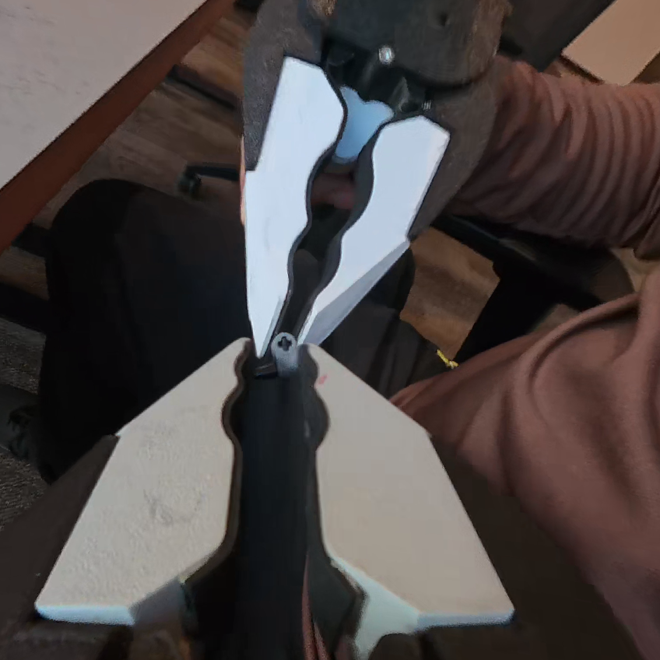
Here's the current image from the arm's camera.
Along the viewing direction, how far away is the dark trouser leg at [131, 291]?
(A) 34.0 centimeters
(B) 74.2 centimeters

(A) 34.0 centimeters

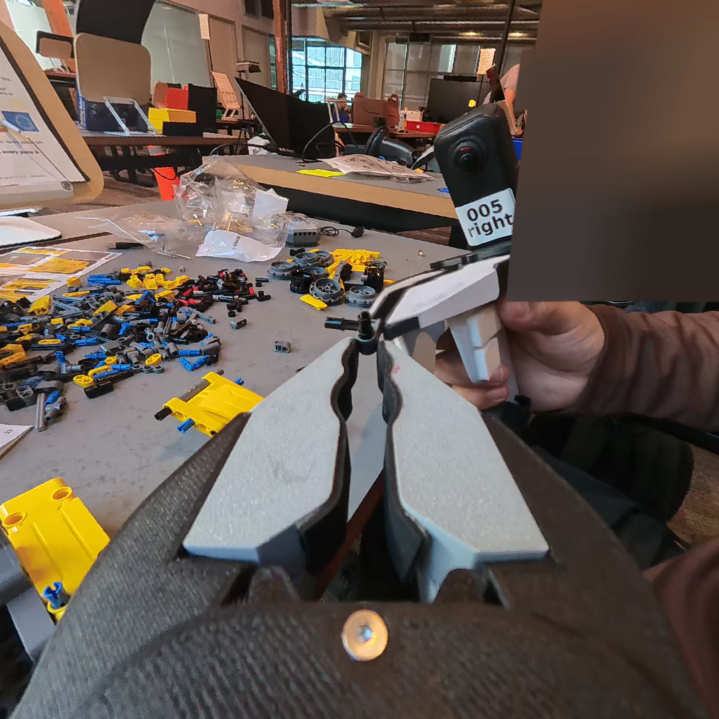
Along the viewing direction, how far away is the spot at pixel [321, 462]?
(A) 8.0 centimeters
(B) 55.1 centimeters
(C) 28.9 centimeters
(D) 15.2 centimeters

(A) 8.0 centimeters

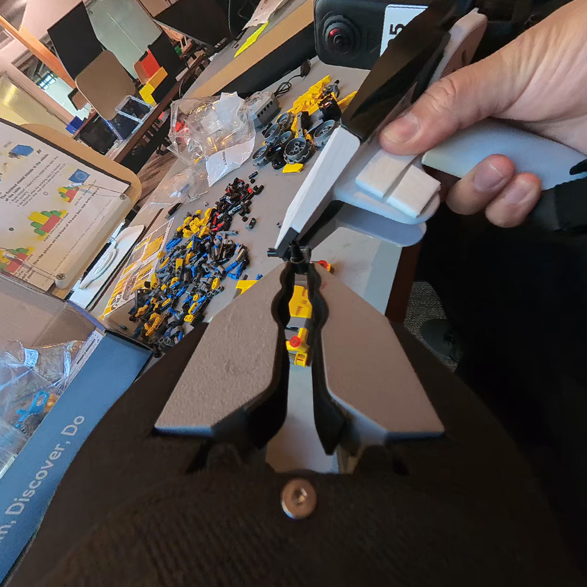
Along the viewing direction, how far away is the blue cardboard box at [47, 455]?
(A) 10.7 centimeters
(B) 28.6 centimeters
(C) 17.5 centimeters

(B) 28.6 centimeters

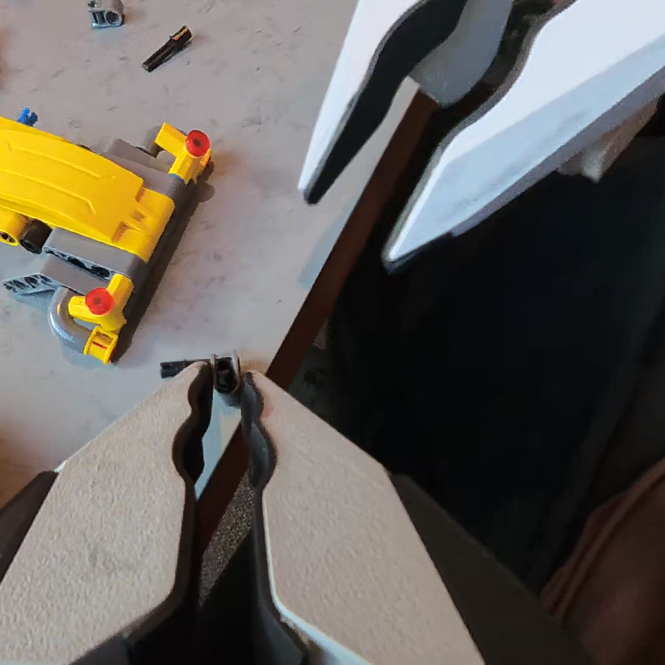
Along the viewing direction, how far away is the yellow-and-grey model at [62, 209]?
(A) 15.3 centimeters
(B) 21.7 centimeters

(A) 15.3 centimeters

